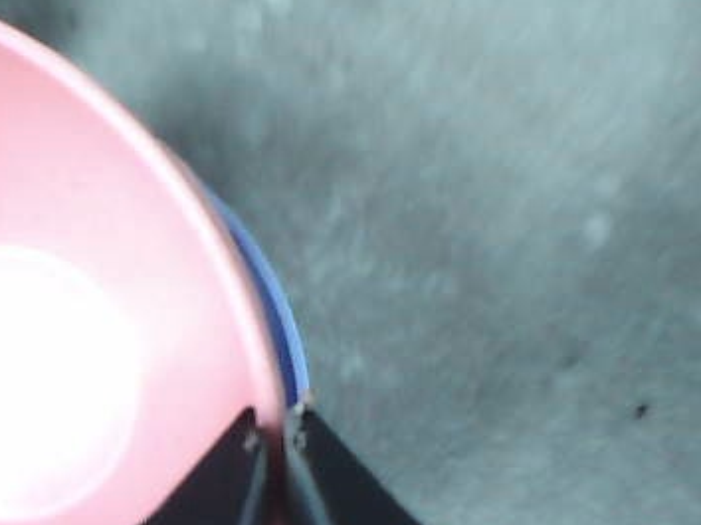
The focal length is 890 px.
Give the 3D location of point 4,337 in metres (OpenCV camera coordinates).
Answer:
(-0.074, 0.016, 0.186)

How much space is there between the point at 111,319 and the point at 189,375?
26 millimetres

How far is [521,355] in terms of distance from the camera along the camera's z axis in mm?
276

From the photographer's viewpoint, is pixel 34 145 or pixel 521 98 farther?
pixel 521 98

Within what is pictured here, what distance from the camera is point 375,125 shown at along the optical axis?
287mm

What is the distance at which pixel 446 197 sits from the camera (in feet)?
0.929

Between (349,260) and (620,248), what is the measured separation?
0.083 metres

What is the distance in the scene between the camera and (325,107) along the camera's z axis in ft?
0.943

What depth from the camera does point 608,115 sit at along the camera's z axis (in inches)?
11.36

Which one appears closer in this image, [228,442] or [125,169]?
[228,442]

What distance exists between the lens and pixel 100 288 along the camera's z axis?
18.4 cm

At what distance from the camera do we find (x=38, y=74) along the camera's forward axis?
0.481ft

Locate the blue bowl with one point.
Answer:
(272, 302)

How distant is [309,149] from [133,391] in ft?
0.399

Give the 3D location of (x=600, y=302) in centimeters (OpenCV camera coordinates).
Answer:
(7.6, 1.2, 27.9)

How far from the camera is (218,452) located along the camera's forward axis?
4.38 inches

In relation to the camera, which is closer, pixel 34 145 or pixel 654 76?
pixel 34 145

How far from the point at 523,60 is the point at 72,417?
18.3cm
